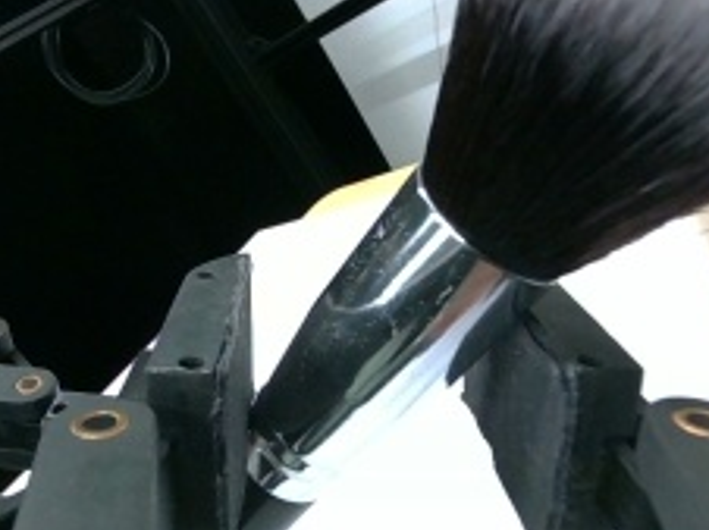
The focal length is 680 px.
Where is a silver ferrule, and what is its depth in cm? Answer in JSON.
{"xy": [403, 305], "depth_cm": 7.6}
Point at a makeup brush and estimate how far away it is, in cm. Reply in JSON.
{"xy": [647, 61], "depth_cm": 5.4}
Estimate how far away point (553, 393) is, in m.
0.075
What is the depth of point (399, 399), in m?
0.083
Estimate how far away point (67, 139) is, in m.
1.333
